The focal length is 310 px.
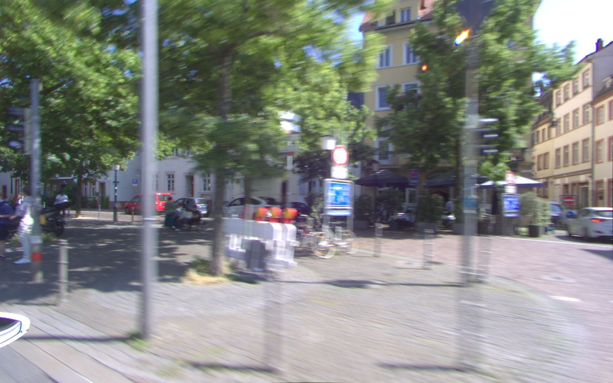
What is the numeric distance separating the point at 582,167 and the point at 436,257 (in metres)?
31.1

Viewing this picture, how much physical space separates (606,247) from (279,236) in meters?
12.1

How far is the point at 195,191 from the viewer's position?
30.8 m

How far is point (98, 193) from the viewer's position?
34.5 meters

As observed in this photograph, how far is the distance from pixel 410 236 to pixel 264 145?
357 inches

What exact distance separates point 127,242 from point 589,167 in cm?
3701

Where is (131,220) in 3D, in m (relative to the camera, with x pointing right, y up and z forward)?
(-10.85, -1.39, 19.42)

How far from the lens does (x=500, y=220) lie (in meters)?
14.5

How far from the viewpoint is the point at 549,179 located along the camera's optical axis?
36.0m

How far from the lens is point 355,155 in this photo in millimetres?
16568

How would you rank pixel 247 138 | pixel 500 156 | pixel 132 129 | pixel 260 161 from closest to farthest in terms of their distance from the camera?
1. pixel 247 138
2. pixel 260 161
3. pixel 132 129
4. pixel 500 156

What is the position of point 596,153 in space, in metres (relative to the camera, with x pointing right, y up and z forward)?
(25.53, 3.76, 27.63)

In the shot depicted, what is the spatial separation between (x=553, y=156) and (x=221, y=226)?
139 feet

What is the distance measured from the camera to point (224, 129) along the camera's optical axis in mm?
5500

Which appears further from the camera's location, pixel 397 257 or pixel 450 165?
pixel 450 165

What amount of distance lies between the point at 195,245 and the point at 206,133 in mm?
5164

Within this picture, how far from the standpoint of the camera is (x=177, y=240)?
1091 centimetres

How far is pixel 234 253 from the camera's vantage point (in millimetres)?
6978

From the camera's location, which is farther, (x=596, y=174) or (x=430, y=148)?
(x=596, y=174)

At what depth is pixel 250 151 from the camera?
19.6ft

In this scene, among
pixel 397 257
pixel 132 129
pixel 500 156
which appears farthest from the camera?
pixel 500 156

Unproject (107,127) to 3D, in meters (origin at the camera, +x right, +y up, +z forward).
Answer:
(-7.90, 2.66, 12.39)
